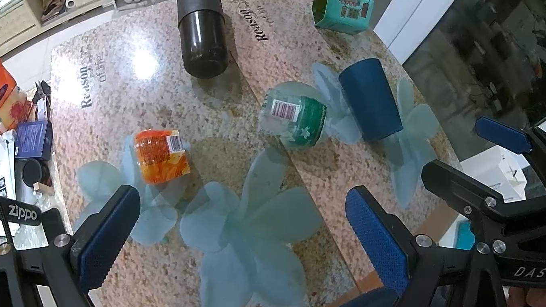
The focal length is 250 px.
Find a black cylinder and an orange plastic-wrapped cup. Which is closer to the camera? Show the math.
Black cylinder: at (201, 21), depth ≈ 33.1 cm
Orange plastic-wrapped cup: at (161, 154), depth ≈ 25.4 cm
Depths: 25.4 < 33.1
Closer to the camera: orange plastic-wrapped cup
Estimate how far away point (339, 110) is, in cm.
36.9
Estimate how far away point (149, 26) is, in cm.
40.8
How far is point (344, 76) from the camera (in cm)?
35.0
